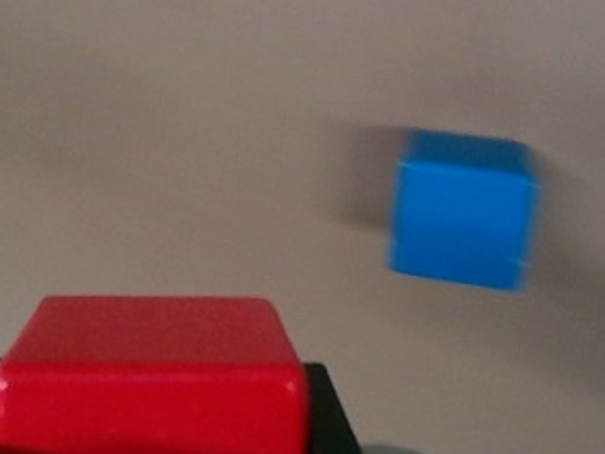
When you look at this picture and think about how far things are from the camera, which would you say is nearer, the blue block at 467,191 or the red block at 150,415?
The red block is the nearer one.

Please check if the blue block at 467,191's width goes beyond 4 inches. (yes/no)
No

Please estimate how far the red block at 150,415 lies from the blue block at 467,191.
Close to 211 millimetres.

